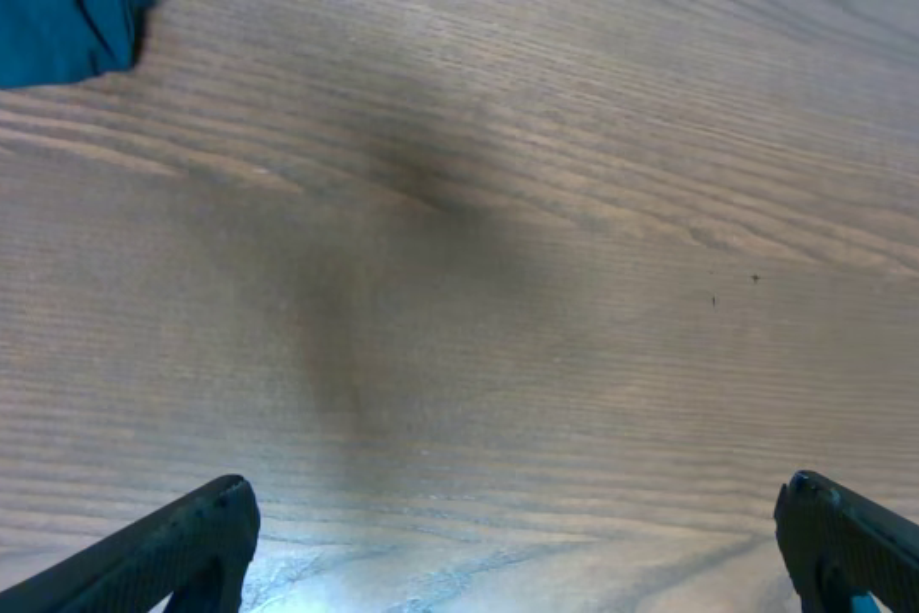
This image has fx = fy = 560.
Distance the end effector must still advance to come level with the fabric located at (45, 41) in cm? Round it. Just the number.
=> 22
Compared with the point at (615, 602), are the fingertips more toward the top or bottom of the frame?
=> top
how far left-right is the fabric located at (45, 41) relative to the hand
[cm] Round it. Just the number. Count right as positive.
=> -23
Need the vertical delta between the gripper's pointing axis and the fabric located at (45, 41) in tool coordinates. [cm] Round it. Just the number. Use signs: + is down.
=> -7
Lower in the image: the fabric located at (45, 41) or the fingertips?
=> the fingertips
